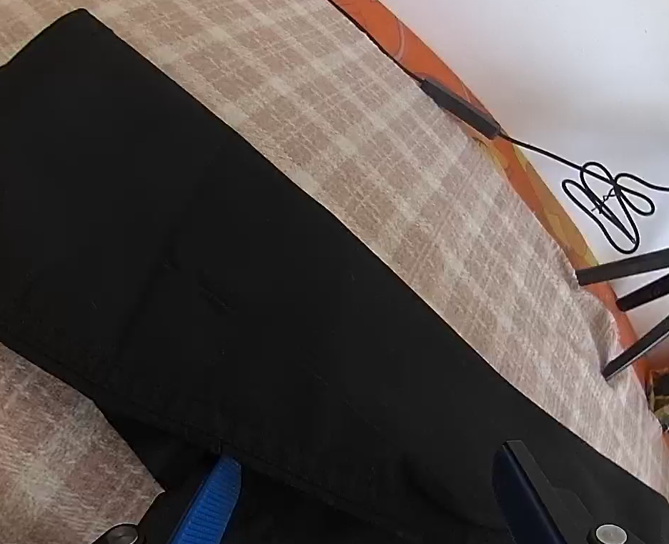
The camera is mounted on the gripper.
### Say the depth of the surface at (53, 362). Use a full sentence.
The estimated depth of the surface at (53, 362) from the camera is 10 cm.

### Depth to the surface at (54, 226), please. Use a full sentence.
In this image, the depth of the surface at (54, 226) is roughly 11 cm.

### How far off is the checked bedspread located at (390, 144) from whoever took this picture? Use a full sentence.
The checked bedspread located at (390, 144) lies at roughly 24 cm from the camera.

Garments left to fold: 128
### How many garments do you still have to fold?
I still have 128 garments to fold.

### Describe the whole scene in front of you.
A long piece of black fabric stretches diagonally across a beige and cream checked cloth, with the tips of a gripper at the bottom. Along the right side there is an orange patterned edge, a black cable with a small inline box, and several dark bars. The background at the upper right is plain white.

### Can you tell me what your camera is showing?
A black piece of fabric, possibly a garment, lies on a beige checked cloth, with gripper fingers at the bottom edge and a looped black cable at the upper right.

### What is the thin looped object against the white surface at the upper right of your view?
A black cable

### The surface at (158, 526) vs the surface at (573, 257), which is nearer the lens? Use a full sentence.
Comparing the surface at (158, 526) with the surface at (573, 257), the nearer to the camera is the surface at (158, 526).

